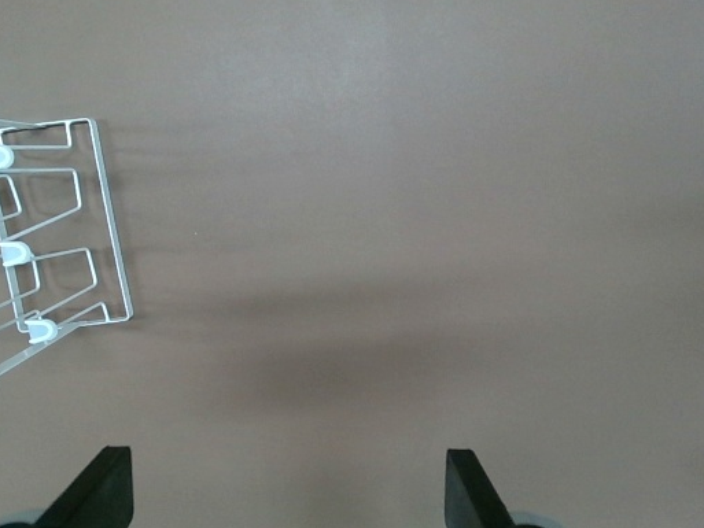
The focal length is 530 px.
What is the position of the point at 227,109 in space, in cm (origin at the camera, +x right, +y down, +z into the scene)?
(-13.4, -16.6, 56.1)

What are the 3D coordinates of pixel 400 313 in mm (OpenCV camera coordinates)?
(54, 56, 611)

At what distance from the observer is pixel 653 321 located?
2.038 ft

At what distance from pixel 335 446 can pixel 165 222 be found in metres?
0.331

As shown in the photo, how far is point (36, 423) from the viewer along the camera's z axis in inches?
24.65

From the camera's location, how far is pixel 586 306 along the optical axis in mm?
616

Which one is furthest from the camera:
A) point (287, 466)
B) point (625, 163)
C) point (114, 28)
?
point (287, 466)

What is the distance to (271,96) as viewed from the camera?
1.836ft

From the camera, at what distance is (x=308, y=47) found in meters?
0.551

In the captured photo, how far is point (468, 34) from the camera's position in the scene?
55.3cm

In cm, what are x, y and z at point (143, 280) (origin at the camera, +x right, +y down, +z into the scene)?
(-23.8, 1.9, 59.6)

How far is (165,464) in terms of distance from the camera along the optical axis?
2.105ft

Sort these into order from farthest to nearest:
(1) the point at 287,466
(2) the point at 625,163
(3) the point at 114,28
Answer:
(1) the point at 287,466 > (2) the point at 625,163 > (3) the point at 114,28

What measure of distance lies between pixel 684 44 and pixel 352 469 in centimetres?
59.5

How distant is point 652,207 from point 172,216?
1.736 feet

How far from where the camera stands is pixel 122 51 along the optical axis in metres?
0.546

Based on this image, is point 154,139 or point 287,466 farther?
point 287,466

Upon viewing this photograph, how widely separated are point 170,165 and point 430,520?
52.7 cm

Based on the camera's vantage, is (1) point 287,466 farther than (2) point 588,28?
Yes

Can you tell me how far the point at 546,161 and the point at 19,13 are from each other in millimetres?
582

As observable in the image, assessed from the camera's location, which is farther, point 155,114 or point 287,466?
point 287,466

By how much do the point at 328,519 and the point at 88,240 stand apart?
1.453ft

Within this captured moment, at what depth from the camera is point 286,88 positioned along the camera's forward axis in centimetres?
55.8
